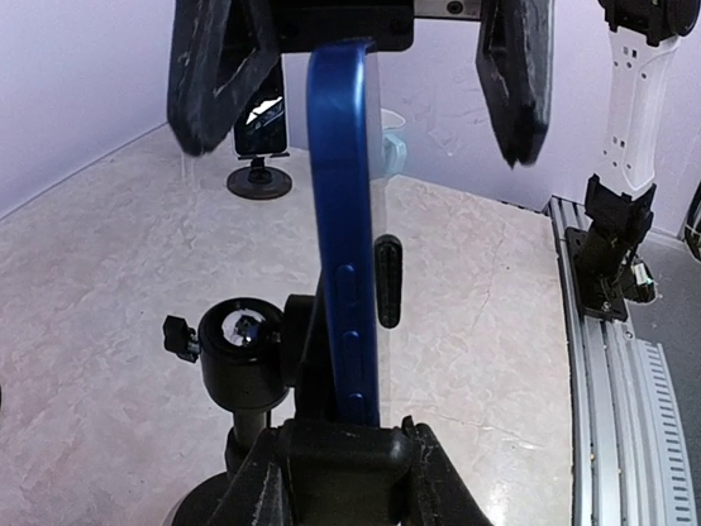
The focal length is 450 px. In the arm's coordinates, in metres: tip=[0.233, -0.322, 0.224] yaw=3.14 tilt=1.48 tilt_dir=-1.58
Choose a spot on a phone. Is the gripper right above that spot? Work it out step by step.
Phone: pixel (344, 128)
Going straight down, the gripper lands at: (344, 444)
Offset right in the image ≈ -0.009 m
Offset up in the image ≈ 0.001 m
Image right, in the arm's axes = (cos(yaw), sin(yaw)) = (cos(3.14), sin(3.14)) = (-1.000, 0.002)
Image up, in the arm's axes = (-sin(yaw), cos(yaw)) = (-0.002, -1.000)
Move = offset right · image right + offset up · image up = -0.009 · (-1.000, 0.002) + 0.001 · (-0.002, -1.000) = (0.009, -0.001) m
Target = tip + move = (0.233, -0.322) + (0.009, -0.001) = (0.242, -0.323) m
Distance to move = √(0.009² + (-0.001)²) = 0.009 m
Lined up (within 0.02 m)? 0.009 < 0.02, so yes
